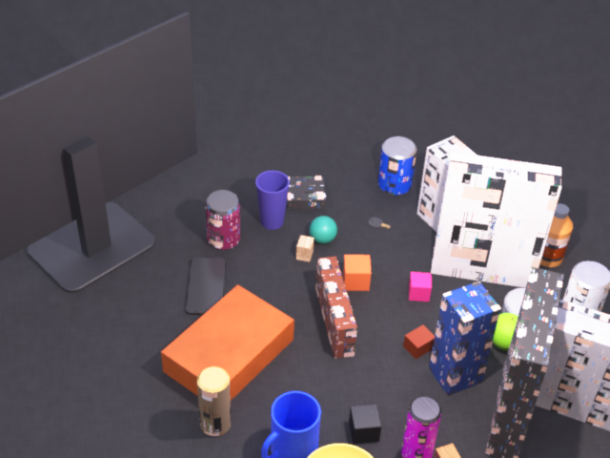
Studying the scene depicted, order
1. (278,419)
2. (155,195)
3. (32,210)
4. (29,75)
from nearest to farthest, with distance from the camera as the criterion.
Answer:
(278,419), (32,210), (155,195), (29,75)

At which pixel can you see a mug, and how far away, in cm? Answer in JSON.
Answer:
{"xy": [294, 417], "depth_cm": 172.9}

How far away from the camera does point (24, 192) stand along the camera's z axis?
183.0 centimetres

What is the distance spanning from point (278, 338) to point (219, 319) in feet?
0.377

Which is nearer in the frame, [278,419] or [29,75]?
[278,419]

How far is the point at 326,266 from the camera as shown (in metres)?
1.919

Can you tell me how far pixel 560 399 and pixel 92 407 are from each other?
82.4 cm

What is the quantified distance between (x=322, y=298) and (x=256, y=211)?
1.017 feet

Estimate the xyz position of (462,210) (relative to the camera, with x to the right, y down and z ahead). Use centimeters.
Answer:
(29.8, -3.5, 189.6)

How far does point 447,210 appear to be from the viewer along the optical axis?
6.243ft

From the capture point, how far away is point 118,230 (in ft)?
6.804

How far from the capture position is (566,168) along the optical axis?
2.275 metres

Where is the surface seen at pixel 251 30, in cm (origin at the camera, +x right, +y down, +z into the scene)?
(-14.1, -52.0, 263.1)

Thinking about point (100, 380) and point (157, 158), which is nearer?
point (100, 380)

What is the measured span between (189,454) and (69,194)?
1.822ft

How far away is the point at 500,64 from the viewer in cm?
255.6

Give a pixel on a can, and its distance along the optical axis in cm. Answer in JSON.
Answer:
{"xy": [213, 401], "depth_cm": 166.2}

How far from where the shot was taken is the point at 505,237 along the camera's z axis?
1924mm

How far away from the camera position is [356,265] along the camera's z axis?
6.460ft
